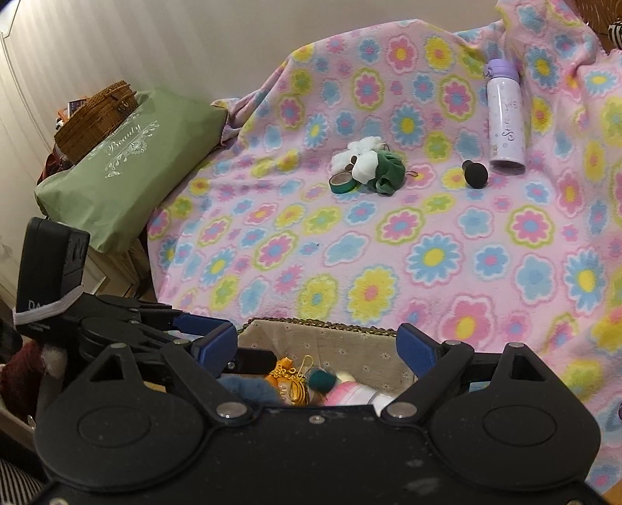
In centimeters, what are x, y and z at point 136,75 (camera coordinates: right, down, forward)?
(-57.7, -58.2, 64.8)

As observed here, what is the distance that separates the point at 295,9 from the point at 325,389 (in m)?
0.683

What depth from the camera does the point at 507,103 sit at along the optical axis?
333 mm

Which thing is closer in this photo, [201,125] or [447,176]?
[447,176]

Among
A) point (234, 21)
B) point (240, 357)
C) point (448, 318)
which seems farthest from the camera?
point (234, 21)

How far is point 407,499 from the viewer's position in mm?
33

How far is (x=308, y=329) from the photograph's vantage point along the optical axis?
0.321m

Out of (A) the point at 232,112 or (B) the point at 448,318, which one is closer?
(B) the point at 448,318

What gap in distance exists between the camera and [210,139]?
2.118 feet

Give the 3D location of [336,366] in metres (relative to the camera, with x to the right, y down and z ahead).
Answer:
(0.021, 0.125, 0.316)

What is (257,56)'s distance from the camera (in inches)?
21.76

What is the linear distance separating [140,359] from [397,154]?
51.3 centimetres

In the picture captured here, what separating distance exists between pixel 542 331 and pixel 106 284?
6.585ft

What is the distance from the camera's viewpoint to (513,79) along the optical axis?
12.73 inches

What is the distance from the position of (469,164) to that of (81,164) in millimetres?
784

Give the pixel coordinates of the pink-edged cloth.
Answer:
[350,390]

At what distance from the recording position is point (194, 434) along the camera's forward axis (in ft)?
0.149

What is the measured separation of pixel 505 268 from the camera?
0.267 meters
